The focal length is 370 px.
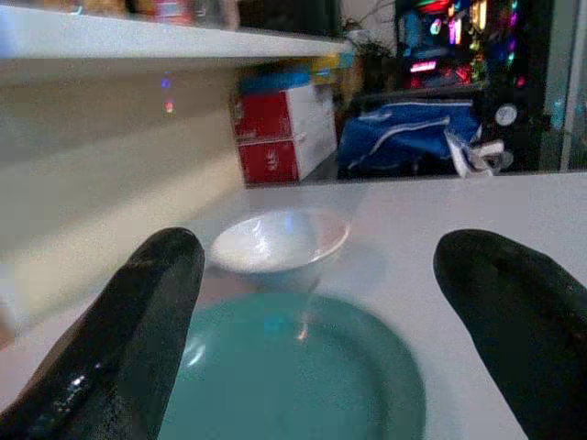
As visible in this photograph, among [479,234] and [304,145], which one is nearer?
[479,234]

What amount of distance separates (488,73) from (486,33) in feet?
0.352

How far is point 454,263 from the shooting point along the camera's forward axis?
9.2 cm

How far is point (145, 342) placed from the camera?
0.210 feet

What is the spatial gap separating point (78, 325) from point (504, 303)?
0.263 ft

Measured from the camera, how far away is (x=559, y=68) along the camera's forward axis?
944mm

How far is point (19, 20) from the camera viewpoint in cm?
28.0

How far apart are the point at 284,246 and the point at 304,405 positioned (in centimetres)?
23.6

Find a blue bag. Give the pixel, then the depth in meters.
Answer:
(413, 136), 0.760 meters

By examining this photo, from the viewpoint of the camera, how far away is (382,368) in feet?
0.808

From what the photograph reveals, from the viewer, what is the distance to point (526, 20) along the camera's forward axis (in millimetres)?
955

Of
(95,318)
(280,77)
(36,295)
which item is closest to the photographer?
(95,318)

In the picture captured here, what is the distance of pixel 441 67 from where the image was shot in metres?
1.094

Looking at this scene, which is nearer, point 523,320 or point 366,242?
point 523,320

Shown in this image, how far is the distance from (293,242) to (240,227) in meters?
0.068

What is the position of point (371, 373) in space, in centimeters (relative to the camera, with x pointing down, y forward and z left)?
(10.6, 24.9, -5.4)

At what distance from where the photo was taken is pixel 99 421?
53 millimetres

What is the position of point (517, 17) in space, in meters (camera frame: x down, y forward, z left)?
(-0.523, 0.970, -0.597)
